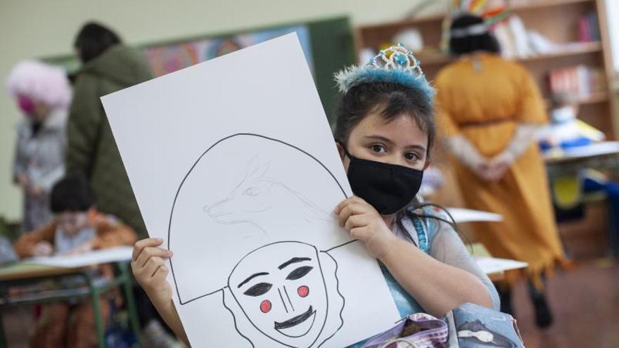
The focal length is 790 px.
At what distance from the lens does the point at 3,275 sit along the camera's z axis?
2684 millimetres

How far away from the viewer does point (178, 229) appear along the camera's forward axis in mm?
1214

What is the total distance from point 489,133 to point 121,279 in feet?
6.15

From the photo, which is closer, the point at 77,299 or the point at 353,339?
the point at 353,339

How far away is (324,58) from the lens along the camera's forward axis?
6832mm

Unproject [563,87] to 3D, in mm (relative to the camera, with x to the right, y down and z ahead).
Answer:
(2184, -745, 6762)

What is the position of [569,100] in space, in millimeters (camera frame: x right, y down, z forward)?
(2008, -571, 6066)

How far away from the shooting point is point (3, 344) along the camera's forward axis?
2830 millimetres

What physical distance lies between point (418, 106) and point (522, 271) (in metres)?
2.69

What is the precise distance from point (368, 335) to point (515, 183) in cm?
282

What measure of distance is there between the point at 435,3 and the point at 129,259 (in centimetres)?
467

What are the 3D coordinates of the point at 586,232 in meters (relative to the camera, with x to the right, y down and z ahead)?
(2.35, 0.50, 6.67)

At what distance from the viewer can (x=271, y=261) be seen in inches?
48.3

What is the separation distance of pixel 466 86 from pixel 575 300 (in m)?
1.53

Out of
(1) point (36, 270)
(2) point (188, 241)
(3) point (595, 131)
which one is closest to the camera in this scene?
(2) point (188, 241)

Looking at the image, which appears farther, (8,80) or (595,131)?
(595,131)

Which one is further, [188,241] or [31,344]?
[31,344]

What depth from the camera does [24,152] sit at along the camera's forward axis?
14.7ft

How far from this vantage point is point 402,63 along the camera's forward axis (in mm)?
1374

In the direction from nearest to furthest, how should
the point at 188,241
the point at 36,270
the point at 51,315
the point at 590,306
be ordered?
1. the point at 188,241
2. the point at 36,270
3. the point at 51,315
4. the point at 590,306

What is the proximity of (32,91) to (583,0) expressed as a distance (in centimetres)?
480

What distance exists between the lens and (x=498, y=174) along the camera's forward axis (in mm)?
3850

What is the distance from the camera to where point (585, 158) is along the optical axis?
5551mm
